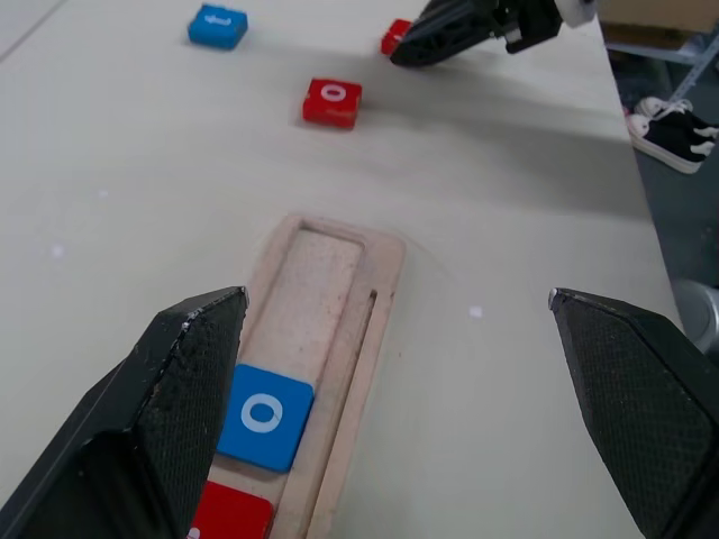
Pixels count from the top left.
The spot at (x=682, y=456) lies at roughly 6 centimetres from the camera.
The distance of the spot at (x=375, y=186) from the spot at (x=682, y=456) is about 18 centimetres.
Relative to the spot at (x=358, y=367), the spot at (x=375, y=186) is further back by 5 centimetres.
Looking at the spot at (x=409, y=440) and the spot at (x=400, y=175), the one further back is the spot at (x=400, y=175).
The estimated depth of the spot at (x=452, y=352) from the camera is 18 centimetres.
